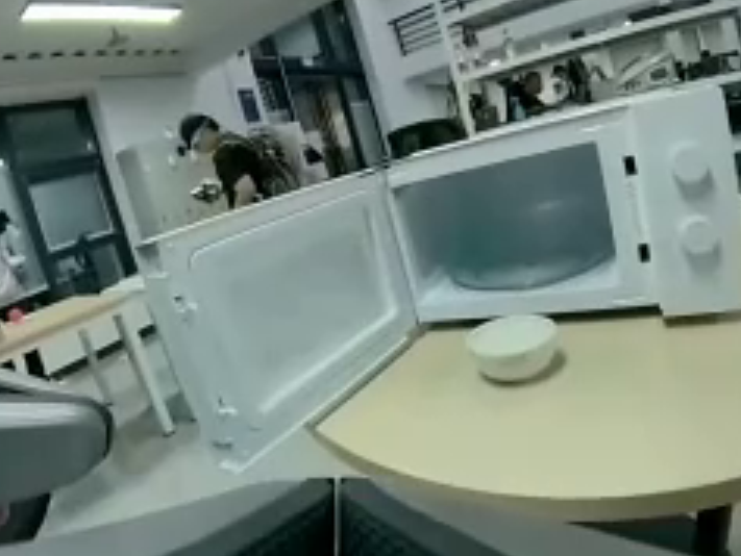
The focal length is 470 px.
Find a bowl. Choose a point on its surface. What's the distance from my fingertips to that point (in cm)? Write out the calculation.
Where the fingertips would meet: pixel (310, 476), depth ≈ 10.7 cm
Bowl: pixel (514, 351), depth ≈ 46.8 cm
Ahead = object depth − fingertip depth = 46.8 − 10.7 = 36.1 cm
Right of the fingertips ≈ 18.8 cm
Down from the fingertips ≈ 4.8 cm
Distance = √(ahead² + right² + down²) = √(36.1² + 18.8² + 4.8²) = 41.0 cm
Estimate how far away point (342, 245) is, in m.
0.60
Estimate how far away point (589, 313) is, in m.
0.58
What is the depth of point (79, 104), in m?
4.50
